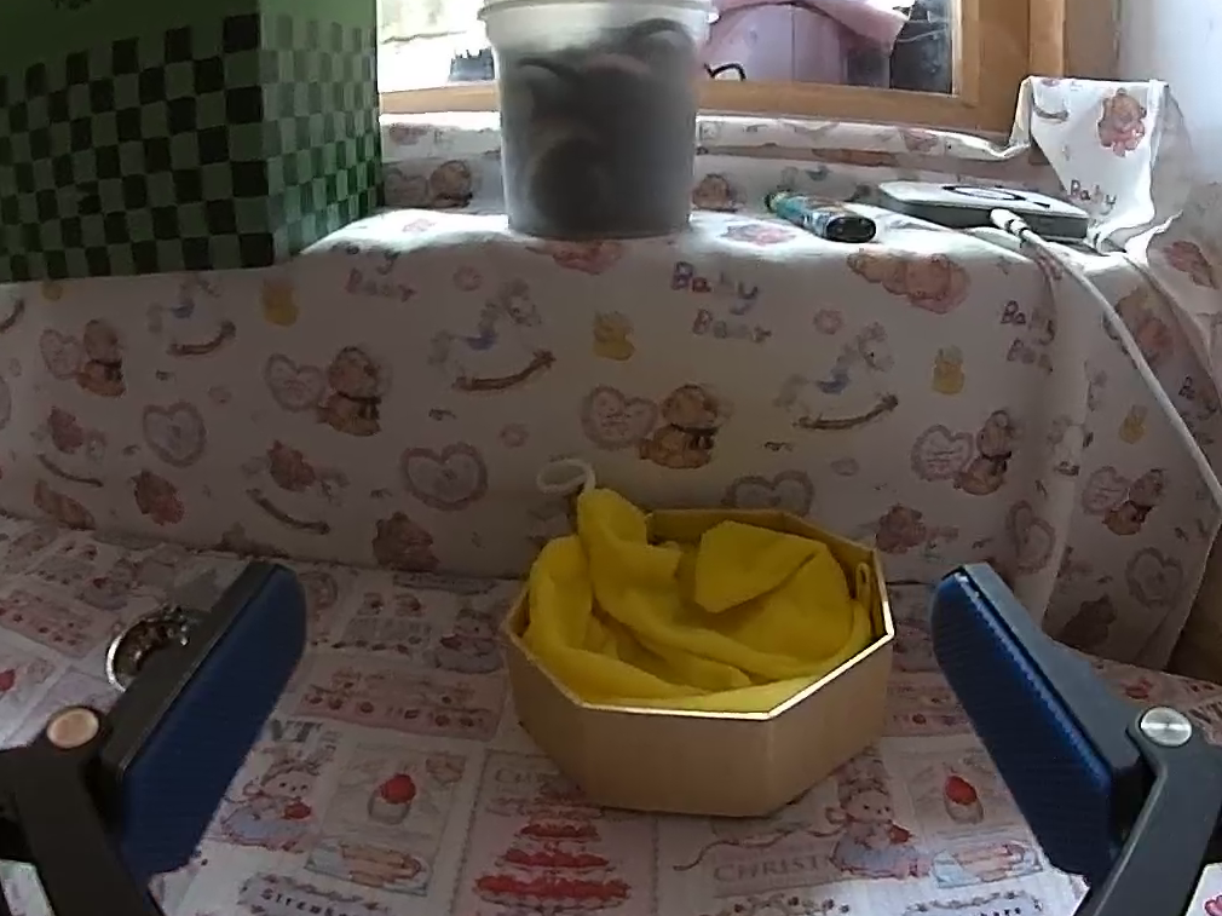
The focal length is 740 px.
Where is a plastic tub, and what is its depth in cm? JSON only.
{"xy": [597, 52], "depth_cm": 25.7}
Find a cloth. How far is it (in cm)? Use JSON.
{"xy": [737, 621], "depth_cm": 24.3}
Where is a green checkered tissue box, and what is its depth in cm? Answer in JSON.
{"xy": [166, 102], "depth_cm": 22.2}
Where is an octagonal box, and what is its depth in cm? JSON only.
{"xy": [629, 756], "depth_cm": 17.7}
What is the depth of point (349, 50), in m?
0.300
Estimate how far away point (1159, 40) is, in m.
0.293
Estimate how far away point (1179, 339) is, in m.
0.258
